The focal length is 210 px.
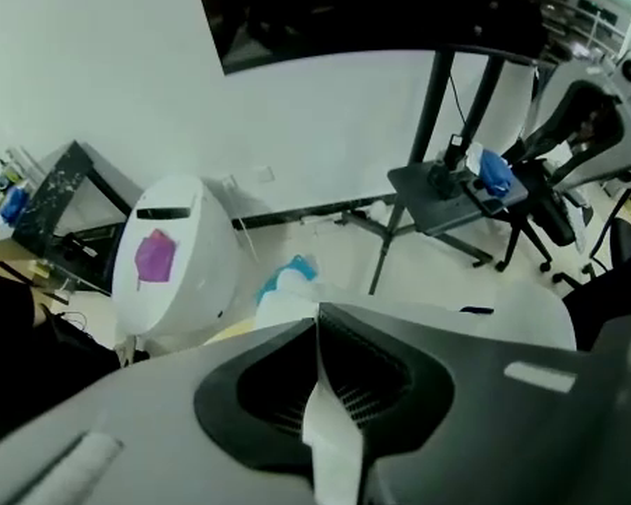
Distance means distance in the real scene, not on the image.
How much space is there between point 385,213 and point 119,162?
138.8cm

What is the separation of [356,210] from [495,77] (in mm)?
936

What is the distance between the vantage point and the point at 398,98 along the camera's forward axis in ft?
2.133

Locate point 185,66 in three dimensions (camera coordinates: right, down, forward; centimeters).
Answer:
(-42.1, -56.1, 43.4)

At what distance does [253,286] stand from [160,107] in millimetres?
933

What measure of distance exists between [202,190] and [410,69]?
3.096 feet

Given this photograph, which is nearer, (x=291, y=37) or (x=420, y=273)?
(x=291, y=37)

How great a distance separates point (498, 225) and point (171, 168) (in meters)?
1.883

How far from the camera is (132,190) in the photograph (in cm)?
85.7

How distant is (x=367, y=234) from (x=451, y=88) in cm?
84.1

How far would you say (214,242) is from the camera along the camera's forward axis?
2.716 feet

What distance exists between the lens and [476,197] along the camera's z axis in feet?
1.715

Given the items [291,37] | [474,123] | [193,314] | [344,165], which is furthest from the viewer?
[344,165]

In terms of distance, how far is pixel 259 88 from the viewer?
0.559 metres

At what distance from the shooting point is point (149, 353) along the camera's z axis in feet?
3.179

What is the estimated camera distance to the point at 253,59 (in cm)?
19.2

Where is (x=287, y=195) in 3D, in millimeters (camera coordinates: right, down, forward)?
(-148, -298, 1068)

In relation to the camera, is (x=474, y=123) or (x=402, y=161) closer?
(x=474, y=123)

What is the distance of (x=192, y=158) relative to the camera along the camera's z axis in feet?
2.511

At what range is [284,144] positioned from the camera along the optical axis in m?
0.786

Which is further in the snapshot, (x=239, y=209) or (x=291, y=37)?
(x=239, y=209)

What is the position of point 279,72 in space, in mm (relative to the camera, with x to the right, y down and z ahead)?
(-121, -574, 517)

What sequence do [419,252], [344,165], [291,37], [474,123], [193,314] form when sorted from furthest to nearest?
[419,252], [344,165], [193,314], [474,123], [291,37]
